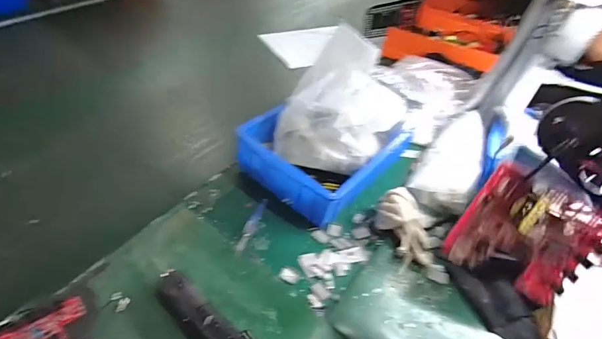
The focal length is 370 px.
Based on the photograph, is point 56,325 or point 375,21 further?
point 375,21

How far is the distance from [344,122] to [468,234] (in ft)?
0.98

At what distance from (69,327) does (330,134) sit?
0.44 m

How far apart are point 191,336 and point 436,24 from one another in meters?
1.12

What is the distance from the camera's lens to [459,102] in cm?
77.2

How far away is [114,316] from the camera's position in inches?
16.31

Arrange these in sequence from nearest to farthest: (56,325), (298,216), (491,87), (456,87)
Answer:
(56,325)
(298,216)
(491,87)
(456,87)

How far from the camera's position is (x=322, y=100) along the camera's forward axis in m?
0.60

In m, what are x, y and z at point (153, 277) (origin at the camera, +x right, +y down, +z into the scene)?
(-0.191, 0.139, 0.460)

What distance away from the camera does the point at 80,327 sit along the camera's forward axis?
40.8 centimetres

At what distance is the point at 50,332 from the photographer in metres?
0.39

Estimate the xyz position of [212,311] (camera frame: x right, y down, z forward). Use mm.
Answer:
(-102, 163, 410)

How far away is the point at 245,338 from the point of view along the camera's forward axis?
1.280ft

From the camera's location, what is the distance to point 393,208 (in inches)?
21.17

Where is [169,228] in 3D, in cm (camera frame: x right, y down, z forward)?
(-18.8, 8.5, 51.3)

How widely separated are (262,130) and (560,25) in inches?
18.81

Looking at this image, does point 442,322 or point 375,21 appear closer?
point 442,322

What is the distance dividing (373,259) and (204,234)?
9.65 inches

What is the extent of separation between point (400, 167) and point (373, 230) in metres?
0.20

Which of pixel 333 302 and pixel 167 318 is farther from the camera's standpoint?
pixel 333 302

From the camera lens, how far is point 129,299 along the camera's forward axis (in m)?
0.43

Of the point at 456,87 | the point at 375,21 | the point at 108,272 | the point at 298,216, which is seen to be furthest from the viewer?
the point at 375,21

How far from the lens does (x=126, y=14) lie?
1.02 meters
